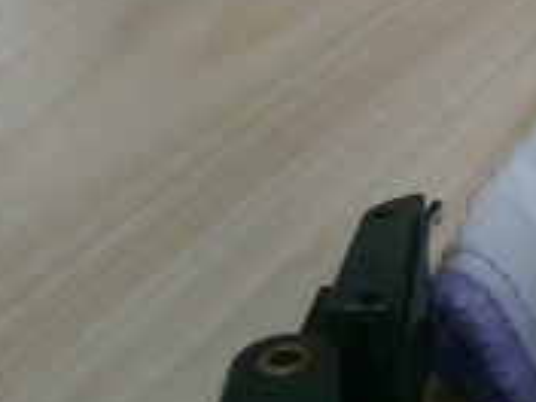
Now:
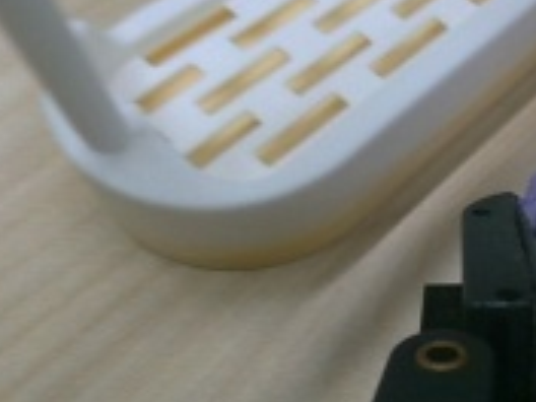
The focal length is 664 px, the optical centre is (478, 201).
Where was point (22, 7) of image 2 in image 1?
out of view
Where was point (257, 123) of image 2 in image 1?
out of view
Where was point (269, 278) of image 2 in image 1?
out of view
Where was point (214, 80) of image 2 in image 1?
out of view
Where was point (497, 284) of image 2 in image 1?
on the gripper
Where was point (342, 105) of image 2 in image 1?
out of view
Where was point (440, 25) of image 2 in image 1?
out of view
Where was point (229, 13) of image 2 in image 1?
out of view
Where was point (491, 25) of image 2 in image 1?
out of view
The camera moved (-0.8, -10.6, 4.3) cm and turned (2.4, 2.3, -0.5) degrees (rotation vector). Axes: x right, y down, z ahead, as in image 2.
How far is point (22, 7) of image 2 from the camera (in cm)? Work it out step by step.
In image 1: out of view, so can't triangulate
Depth by eye ≈ 8.3 cm
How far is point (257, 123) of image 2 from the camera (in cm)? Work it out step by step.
In image 1: out of view, so can't triangulate
Depth by eye ≈ 13.3 cm
